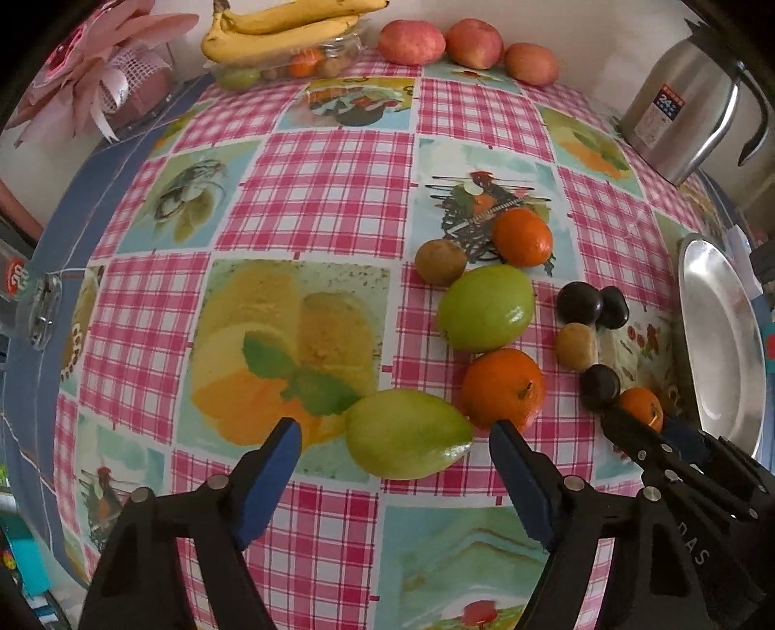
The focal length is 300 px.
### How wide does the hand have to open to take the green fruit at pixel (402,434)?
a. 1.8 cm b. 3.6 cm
b.

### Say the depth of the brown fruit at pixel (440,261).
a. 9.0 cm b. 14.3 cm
b.

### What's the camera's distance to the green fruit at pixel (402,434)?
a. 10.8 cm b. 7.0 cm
a.

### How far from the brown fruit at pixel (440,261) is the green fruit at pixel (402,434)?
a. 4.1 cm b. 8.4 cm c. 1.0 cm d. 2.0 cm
b.

